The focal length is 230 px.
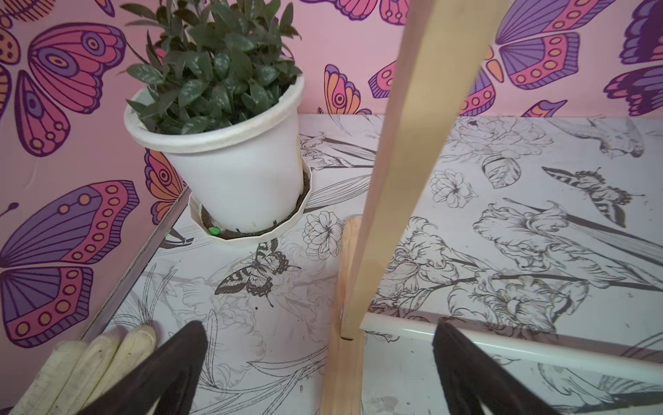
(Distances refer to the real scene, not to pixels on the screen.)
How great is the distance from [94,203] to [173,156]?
178 mm

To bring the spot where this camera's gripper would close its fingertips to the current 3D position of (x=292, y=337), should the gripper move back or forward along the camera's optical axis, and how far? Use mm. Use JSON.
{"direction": "forward", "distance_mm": 115}

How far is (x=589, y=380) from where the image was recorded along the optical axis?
0.573 ft

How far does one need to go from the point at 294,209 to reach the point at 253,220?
0.174ft

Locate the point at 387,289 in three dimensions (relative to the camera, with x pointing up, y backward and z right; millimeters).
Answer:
(-80, -229, 66)

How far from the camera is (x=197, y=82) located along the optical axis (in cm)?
17.3

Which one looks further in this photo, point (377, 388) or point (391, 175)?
point (377, 388)

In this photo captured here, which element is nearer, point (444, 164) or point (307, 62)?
point (444, 164)

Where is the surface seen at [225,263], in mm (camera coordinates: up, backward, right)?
(-63, -263, -107)

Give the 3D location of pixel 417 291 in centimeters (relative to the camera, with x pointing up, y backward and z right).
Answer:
(-8.0, -22.5, 9.4)

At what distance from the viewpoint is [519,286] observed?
22.0cm

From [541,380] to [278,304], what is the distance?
0.720ft

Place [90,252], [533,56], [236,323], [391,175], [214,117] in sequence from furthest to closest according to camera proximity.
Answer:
[533,56]
[90,252]
[236,323]
[214,117]
[391,175]

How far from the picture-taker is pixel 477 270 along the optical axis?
233 mm

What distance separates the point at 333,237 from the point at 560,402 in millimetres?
213

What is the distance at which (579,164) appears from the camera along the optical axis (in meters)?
0.307

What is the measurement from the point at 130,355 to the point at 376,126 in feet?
1.352

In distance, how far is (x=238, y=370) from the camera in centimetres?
19.8

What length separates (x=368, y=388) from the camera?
182 mm

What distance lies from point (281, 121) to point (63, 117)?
245mm

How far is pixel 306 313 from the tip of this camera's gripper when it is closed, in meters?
0.136

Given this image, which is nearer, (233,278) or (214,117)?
(214,117)

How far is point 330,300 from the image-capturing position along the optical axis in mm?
227

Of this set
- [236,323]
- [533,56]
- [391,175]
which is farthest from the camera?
[533,56]

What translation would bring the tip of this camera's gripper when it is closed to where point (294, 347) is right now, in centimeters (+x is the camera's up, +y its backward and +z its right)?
(-6.9, -11.0, -2.3)

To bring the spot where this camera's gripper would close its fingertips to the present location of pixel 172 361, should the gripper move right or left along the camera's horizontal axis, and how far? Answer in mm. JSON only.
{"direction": "left", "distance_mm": 48}

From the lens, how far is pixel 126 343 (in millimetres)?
213
